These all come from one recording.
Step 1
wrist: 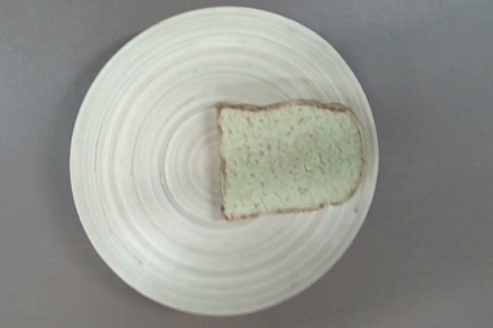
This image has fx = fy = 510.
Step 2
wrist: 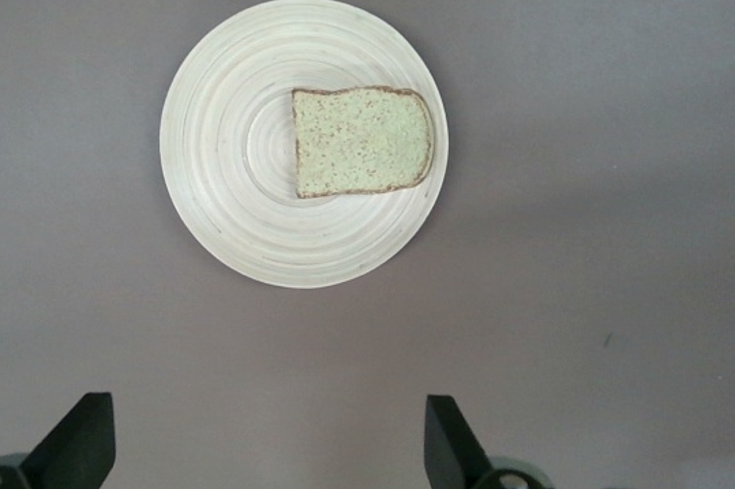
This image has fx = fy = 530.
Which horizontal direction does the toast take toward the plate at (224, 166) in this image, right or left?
left
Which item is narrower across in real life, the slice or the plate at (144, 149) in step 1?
slice
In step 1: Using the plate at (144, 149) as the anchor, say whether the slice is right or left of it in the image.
right
